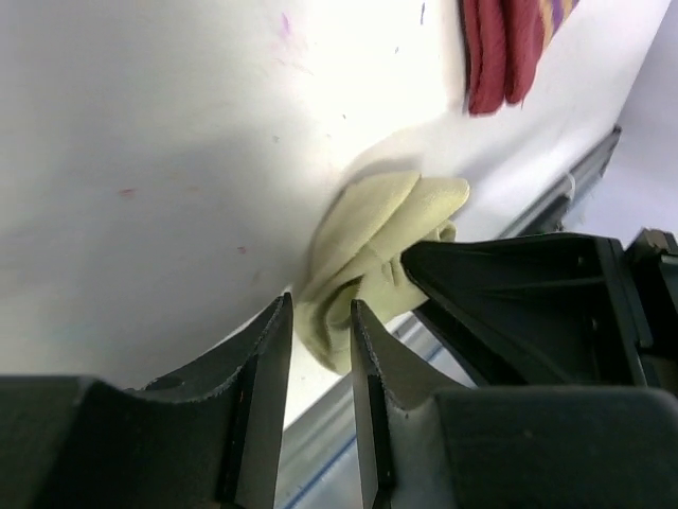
Pixel (286,380) — depth? Tell me briefly.
Estimated at 13.2 centimeters.

How far off is pixel (611,352) from whoever took this picture? Tell me briefly.
The depth is 13.3 centimeters.

What is the depth value of pixel (66,81)? Tell me briefly.
Looks like 7.7 centimeters.

Pixel (32,233) is how far from the camera? Tell me briefly.
Roughly 8.5 centimeters.

At what distance from the camera does pixel (94,261) appear? Tell me briefly.
I'd estimate 9.7 centimeters.

How far is pixel (455,83) from pixel (611,352)? Tell me briefly.
My estimate is 12.4 centimeters.

Can you tell how far pixel (23,311) is from the camera? Tell me briefly.
About 9.0 centimeters from the camera.

depth from camera for pixel (455,83)
Tell me briefly.
Its depth is about 18.2 centimeters.

